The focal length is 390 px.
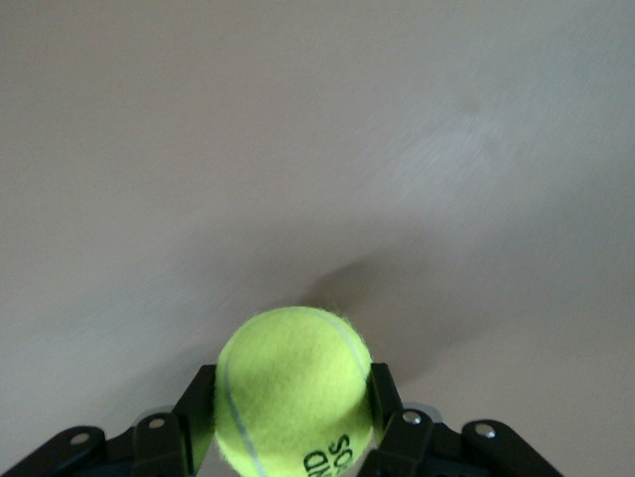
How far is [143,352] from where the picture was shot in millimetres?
213

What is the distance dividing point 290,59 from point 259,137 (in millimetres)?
43

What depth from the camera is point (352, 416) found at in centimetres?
13.0

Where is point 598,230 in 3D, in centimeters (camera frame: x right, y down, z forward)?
(13.5, -0.5, 18.3)

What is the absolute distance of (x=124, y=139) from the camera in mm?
208

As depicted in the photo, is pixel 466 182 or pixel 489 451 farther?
pixel 466 182

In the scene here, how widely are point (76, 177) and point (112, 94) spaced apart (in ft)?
0.163

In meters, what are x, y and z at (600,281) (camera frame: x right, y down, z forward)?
(0.136, 0.020, 0.185)

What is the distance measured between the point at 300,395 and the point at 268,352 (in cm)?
1.8

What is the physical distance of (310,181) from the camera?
7.78 inches

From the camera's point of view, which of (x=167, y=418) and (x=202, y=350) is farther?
(x=202, y=350)

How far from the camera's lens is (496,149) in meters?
0.187

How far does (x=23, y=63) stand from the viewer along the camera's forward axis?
0.696 feet

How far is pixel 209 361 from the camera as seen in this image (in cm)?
20.9

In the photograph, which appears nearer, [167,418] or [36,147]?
[167,418]

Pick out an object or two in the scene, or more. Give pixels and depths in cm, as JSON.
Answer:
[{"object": "ball", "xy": [294, 383], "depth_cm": 12.6}]

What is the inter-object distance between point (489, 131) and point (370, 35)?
0.076 m

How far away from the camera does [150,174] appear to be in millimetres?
207
